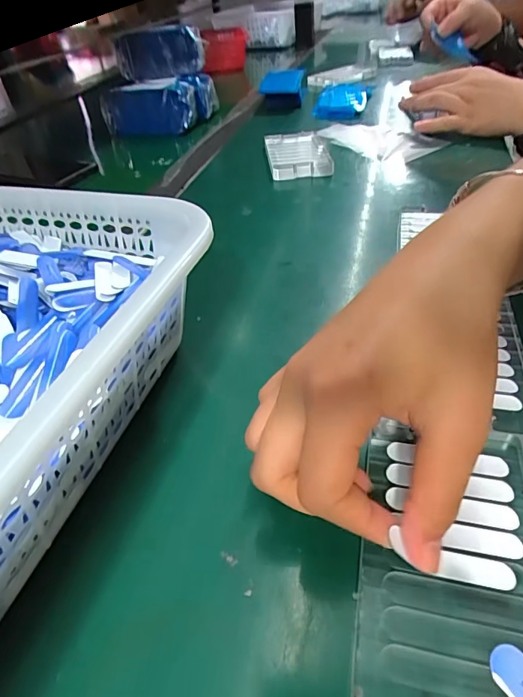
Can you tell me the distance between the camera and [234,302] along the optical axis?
323 mm

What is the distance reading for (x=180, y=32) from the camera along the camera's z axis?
0.641 meters

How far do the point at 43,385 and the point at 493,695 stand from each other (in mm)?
204

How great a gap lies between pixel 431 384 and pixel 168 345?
0.157 metres

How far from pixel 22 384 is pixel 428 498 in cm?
17.7

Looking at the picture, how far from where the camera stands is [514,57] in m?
0.656

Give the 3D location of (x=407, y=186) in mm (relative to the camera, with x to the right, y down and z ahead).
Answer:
(147, -164, 444)

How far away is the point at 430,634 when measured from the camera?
15.2 centimetres

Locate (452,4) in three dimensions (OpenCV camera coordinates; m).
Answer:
(0.269, -0.484, 0.618)

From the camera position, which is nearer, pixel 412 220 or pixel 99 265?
pixel 99 265

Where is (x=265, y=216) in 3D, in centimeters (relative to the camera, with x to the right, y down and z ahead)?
(0.4, -12.5, 41.8)

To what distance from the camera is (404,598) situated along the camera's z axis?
0.161 metres

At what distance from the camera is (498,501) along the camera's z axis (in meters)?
0.185

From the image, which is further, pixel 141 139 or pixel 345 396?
pixel 141 139

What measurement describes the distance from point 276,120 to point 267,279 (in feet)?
1.423

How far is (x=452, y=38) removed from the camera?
62.4 cm

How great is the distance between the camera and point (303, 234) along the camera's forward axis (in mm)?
391

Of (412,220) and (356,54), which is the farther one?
(356,54)

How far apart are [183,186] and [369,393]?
0.409 m

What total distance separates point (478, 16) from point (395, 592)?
79.2 cm

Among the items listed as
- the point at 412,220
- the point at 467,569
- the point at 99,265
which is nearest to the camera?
the point at 467,569

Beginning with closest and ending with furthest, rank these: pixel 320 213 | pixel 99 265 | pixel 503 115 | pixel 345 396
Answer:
pixel 345 396, pixel 99 265, pixel 320 213, pixel 503 115

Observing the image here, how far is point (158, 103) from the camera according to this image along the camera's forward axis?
0.644 m
